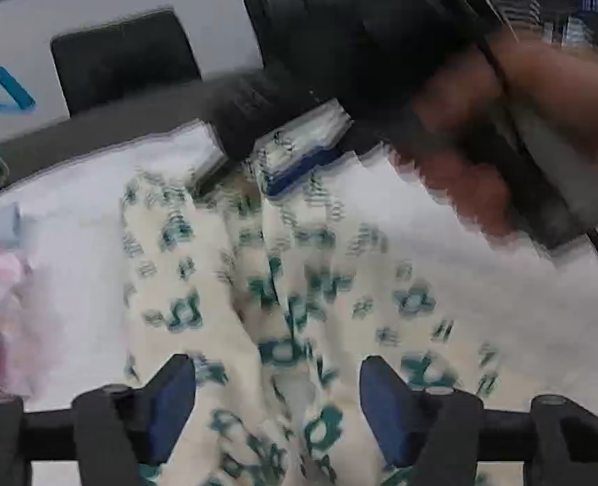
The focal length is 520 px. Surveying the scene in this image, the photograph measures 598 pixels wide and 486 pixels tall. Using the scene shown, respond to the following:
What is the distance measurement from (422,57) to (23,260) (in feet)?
1.09

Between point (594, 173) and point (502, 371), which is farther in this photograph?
point (502, 371)

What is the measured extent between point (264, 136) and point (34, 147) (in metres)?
0.73

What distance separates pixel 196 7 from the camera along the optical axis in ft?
8.51

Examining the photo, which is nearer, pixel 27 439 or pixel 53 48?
pixel 27 439

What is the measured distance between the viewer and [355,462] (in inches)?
7.44

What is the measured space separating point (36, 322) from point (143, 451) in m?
0.28

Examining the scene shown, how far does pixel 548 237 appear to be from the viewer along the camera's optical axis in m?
0.20

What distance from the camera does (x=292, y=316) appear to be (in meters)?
0.28

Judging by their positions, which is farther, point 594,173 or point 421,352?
point 421,352

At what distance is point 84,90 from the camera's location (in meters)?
1.53

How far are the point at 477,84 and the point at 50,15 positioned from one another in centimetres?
257.7

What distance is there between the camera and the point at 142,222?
0.38 m

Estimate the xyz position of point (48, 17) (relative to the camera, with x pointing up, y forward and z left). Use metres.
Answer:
(1.115, 2.156, 1.218)

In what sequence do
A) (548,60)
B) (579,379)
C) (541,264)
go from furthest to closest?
1. (541,264)
2. (579,379)
3. (548,60)

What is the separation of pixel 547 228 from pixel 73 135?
32.12 inches

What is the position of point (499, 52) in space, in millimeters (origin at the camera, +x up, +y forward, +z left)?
(78, 191, -82)

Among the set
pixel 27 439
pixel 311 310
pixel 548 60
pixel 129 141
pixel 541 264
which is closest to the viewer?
pixel 27 439

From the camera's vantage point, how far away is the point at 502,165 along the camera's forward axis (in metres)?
0.21

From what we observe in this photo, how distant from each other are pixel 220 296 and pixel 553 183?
0.602ft

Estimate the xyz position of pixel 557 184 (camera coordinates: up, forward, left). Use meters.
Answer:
(0.024, 0.194, -0.107)

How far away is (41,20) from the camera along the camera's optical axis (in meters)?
2.14

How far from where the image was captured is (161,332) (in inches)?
10.86
